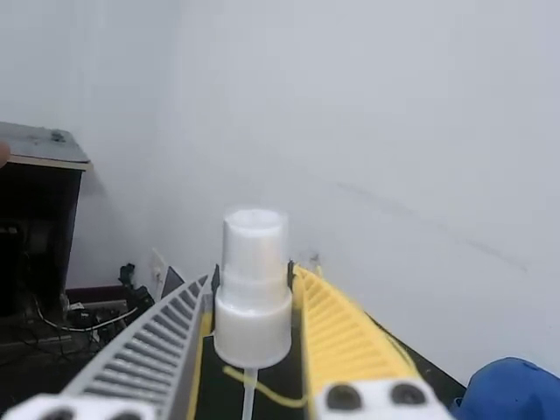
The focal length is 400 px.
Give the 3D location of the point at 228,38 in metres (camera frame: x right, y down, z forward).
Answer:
(-0.125, -0.511, 1.221)

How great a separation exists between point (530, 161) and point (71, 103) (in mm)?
1587

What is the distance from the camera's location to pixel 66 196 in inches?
62.96

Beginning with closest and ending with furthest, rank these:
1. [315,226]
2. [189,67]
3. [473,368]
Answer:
[473,368]
[315,226]
[189,67]

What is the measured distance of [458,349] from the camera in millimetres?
649

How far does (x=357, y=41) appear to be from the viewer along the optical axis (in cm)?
84.5

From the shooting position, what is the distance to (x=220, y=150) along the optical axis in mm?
1251

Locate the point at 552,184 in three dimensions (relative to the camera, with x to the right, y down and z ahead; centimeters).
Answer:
(39.6, -3.0, 55.9)

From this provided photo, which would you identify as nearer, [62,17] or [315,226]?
[315,226]

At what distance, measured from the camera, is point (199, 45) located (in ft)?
4.489

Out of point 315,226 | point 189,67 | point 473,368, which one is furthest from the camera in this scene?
point 189,67

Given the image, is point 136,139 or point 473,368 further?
point 136,139

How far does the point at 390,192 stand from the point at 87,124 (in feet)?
4.343

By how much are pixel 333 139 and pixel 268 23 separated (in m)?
0.420

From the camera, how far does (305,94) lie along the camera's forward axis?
3.159ft

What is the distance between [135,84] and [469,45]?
1.276 metres

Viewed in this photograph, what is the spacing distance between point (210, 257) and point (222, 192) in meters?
0.216

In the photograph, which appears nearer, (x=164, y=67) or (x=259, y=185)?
(x=259, y=185)

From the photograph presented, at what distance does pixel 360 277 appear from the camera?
2.653ft

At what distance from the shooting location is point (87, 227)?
1.671 metres

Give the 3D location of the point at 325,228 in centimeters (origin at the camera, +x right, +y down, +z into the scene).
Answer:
(12.6, 5.2, 89.2)

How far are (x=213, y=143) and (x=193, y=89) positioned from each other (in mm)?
241

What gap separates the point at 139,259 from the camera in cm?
170.6
